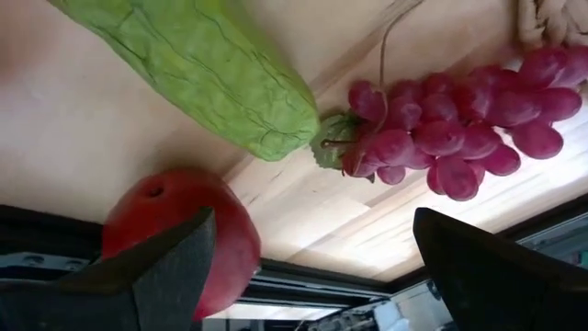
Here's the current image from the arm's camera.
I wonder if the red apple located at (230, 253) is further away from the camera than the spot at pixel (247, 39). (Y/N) Y
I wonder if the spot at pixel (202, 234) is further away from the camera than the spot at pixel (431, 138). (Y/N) N
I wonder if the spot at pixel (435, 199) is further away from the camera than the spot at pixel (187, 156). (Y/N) Y
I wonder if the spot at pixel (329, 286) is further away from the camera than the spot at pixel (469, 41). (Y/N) Y
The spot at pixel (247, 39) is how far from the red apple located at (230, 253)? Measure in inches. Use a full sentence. The vector from the red apple located at (230, 253) to the spot at pixel (247, 39) has a length of 3.9 inches.
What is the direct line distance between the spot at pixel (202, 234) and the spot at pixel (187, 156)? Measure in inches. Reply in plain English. Straight-line distance, the spot at pixel (202, 234) to the spot at pixel (187, 156): 3.6 inches.
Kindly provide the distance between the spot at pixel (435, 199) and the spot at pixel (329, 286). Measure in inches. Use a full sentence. The distance separating the spot at pixel (435, 199) and the spot at pixel (329, 286) is roughly 6.6 inches.
